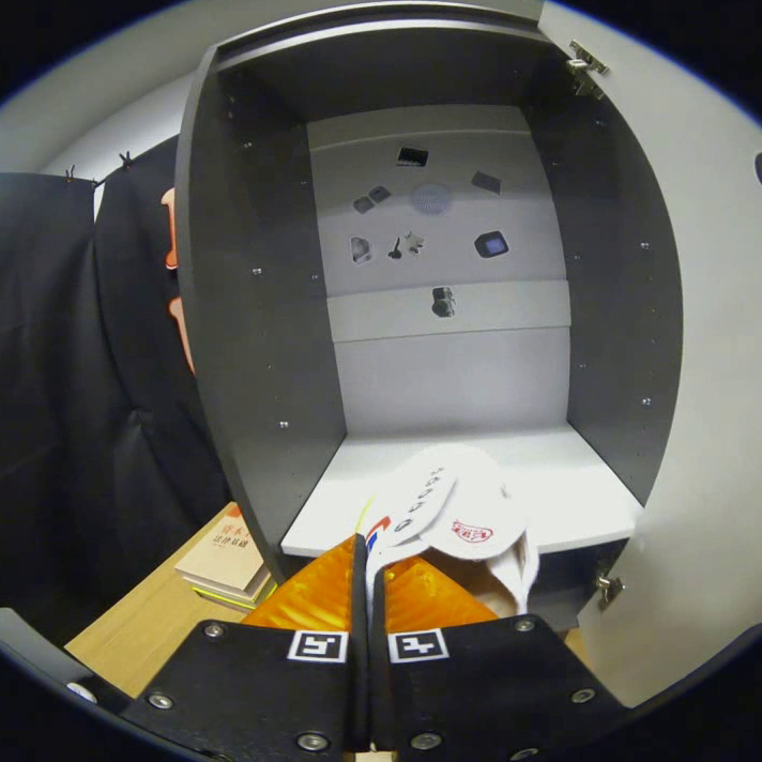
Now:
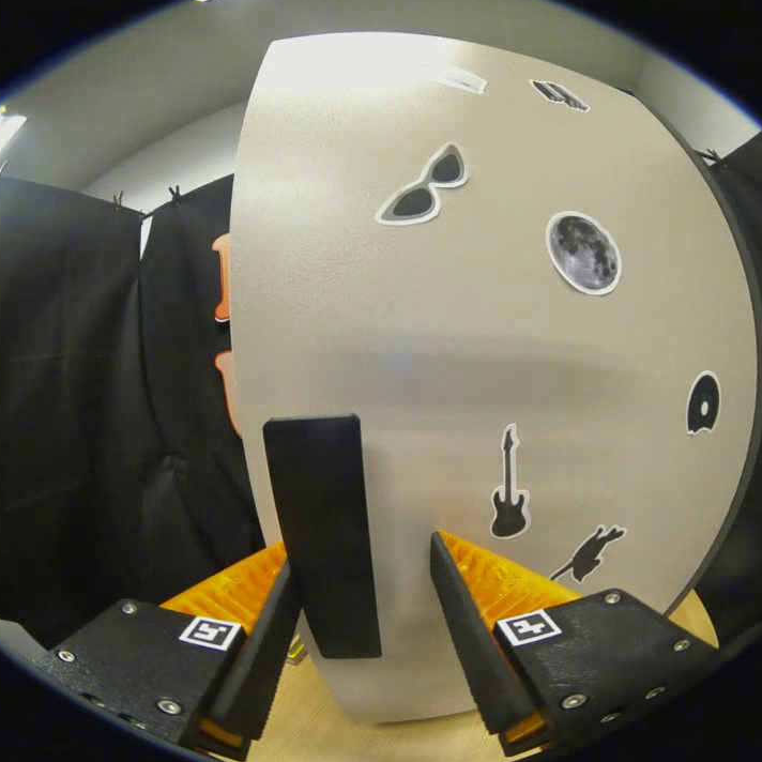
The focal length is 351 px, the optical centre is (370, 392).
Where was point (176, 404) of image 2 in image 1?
[136, 357]
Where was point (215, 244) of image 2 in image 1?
[164, 198]
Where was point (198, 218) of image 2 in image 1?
[147, 177]
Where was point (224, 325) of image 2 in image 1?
[174, 273]
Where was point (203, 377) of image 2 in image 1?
[160, 325]
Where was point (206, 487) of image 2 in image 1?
[172, 438]
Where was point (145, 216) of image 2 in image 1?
[97, 184]
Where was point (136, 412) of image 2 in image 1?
[99, 371]
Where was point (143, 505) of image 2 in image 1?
[115, 464]
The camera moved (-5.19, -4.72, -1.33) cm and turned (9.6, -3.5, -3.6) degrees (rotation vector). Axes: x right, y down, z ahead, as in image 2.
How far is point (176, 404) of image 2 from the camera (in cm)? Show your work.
In image 1: (136, 357)
Lens distortion: too large to triangulate
Depth by eye ≈ 90.2 cm
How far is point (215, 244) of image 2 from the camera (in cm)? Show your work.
In image 1: (164, 198)
Lens distortion: too large to triangulate
Depth by eye ≈ 85.7 cm
